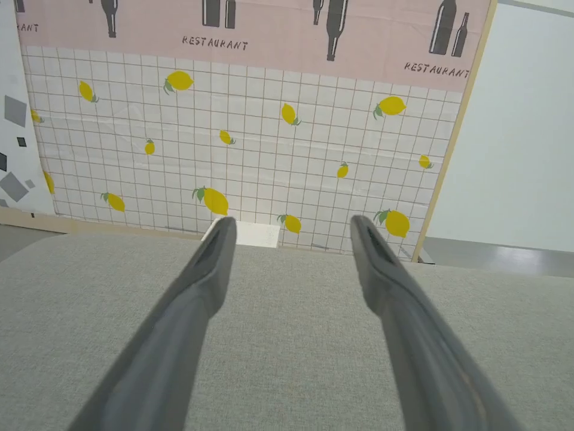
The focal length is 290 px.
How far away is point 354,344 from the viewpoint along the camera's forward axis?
0.29 meters

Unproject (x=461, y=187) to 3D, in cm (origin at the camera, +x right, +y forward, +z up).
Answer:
(63.7, 106.5, 10.5)

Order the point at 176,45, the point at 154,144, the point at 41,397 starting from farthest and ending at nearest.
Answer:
the point at 154,144 → the point at 176,45 → the point at 41,397

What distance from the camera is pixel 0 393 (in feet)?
0.70

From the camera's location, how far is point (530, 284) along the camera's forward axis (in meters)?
0.44

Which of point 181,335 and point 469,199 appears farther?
point 469,199

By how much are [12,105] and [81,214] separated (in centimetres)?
38.4

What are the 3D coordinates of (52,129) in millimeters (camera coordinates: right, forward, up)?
(-722, 858, 265)

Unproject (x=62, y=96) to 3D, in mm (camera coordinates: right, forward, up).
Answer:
(-658, 811, 349)

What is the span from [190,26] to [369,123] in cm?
53.8

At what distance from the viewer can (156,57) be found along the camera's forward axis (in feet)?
2.48

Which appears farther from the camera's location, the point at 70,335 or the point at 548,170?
the point at 548,170

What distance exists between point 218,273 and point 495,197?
1272 millimetres

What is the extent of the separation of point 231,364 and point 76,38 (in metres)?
0.94

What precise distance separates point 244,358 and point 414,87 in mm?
786

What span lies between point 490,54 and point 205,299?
1.16m

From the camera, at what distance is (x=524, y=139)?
0.98 metres

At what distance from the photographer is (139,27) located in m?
0.73

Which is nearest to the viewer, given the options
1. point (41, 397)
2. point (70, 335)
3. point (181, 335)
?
point (181, 335)

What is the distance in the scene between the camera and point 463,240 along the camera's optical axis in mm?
1158

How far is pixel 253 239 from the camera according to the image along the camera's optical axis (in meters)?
0.88

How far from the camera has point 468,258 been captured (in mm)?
1168
